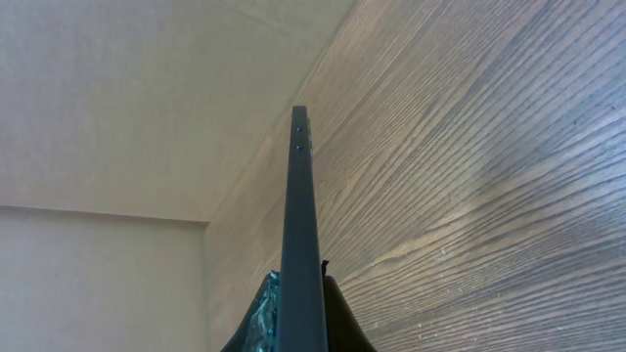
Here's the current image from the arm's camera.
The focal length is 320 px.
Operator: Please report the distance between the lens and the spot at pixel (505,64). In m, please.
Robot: 0.295 m
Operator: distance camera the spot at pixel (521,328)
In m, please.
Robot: 0.256 m
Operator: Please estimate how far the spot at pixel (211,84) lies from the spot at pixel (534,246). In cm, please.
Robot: 53.9 cm
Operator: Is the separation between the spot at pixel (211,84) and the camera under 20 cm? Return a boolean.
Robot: false
